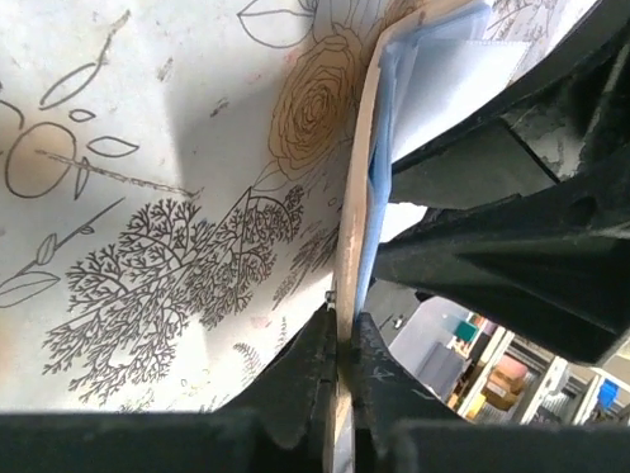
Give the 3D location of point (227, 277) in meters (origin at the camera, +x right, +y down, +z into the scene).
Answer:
(-0.024, 0.011, 0.154)

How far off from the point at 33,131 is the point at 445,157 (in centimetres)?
12.7

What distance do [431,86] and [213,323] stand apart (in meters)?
0.105

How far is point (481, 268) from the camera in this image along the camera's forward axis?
0.508 feet

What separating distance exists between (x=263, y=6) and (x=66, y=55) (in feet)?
0.142

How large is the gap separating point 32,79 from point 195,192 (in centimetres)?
4.7

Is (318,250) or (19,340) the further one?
(318,250)

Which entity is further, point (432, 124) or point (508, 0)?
point (508, 0)

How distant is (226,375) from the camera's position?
7.42 inches

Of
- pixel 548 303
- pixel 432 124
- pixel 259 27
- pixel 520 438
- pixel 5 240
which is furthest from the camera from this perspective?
pixel 432 124

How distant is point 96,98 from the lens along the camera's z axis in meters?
0.090

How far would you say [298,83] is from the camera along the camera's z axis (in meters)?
0.134

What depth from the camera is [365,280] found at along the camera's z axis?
0.483ft

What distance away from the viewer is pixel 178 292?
137mm

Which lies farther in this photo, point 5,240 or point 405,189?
point 405,189

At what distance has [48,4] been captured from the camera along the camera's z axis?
7.6 centimetres

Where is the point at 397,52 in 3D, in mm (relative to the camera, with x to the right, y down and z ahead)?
(25, -55, 163)

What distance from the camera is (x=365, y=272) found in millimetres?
146

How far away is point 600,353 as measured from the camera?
152mm

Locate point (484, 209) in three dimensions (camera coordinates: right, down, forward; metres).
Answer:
(0.047, -0.007, 0.146)

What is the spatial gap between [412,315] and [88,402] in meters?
0.295

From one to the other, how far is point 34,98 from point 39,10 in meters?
0.012

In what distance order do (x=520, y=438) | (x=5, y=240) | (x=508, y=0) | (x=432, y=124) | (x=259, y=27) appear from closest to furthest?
(x=520, y=438), (x=5, y=240), (x=259, y=27), (x=432, y=124), (x=508, y=0)
